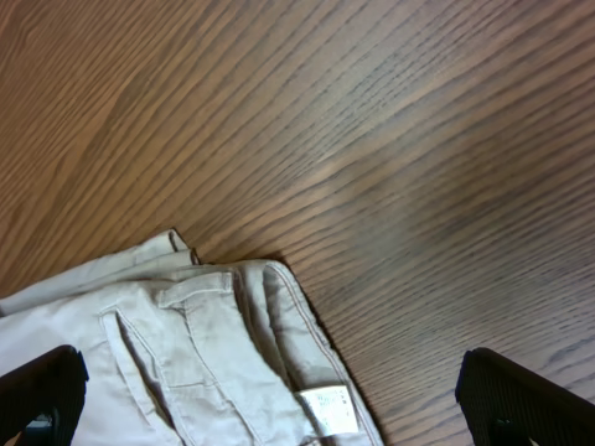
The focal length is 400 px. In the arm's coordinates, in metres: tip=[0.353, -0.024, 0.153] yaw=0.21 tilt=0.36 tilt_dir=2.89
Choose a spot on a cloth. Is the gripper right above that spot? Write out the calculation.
Cloth: pixel (198, 340)
Going straight down, the gripper lands at: (359, 211)
Offset right in the image ≈ -0.093 m
Offset up in the image ≈ -0.086 m
Image right, in the arm's axes = (cos(yaw), sin(yaw)) = (cos(0.21), sin(0.21)) = (0.978, 0.208)
Image up, in the arm's axes = (-sin(yaw), cos(yaw)) = (-0.208, 0.978)
Move = offset right × image right + offset up × image up = -0.093 × (0.978, 0.208) + (-0.086) × (-0.208, 0.978) = (-0.073, -0.103) m
New position = tip + move = (0.353, -0.024) + (-0.073, -0.103) = (0.280, -0.127) m
Length of the move = √((-0.073)² + (-0.103)²) = 0.126 m
Lined up (within 0.02 m)? 0.126 ≥ 0.02, so no
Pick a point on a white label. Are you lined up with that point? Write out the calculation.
White label: pixel (326, 400)
Going straight down, the gripper lands at: (359, 211)
Offset right in the image ≈ -0.013 m
Offset up in the image ≈ -0.132 m
Image right, in the arm's axes = (cos(yaw), sin(yaw)) = (cos(0.21), sin(0.21)) = (0.978, 0.208)
Image up, in the arm's axes = (-sin(yaw), cos(yaw)) = (-0.208, 0.978)
Move = offset right × image right + offset up × image up = -0.013 × (0.978, 0.208) + (-0.132) × (-0.208, 0.978) = (0.015, -0.132) m
New position = tip + move = (0.353, -0.024) + (0.015, -0.132) = (0.368, -0.156) m
Length of the move = √(0.015² + (-0.132)²) = 0.133 m
Lined up (within 0.02 m)? 0.133 ≥ 0.02, so no
